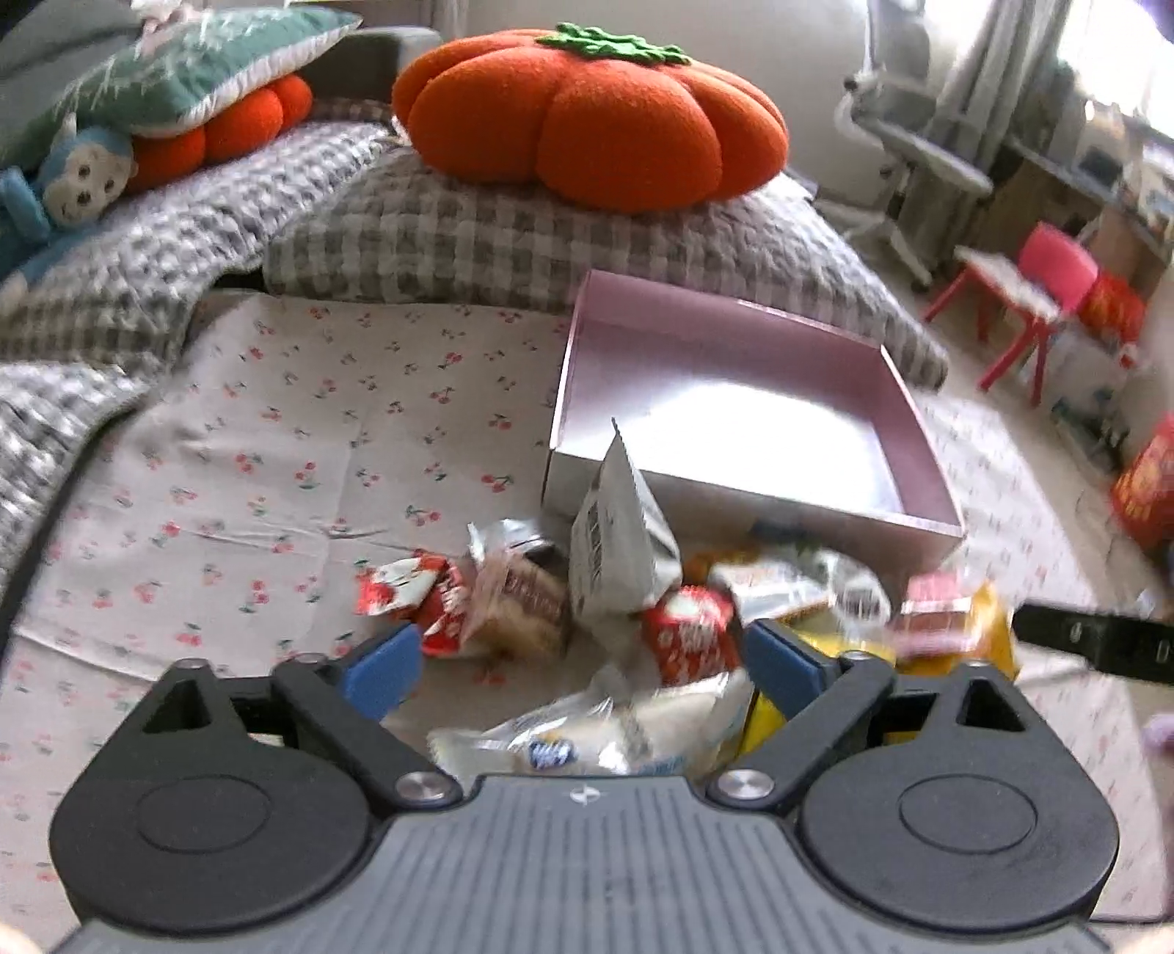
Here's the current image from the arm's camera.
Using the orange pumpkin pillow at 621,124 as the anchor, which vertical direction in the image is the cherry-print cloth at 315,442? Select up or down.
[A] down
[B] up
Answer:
A
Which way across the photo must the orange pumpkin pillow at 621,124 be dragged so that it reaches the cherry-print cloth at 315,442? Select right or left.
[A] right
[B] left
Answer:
B
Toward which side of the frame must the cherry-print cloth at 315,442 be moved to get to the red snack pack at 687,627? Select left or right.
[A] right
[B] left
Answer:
A
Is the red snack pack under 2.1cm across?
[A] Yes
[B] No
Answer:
B
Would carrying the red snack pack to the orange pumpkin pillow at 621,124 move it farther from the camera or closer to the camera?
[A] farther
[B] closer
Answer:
A
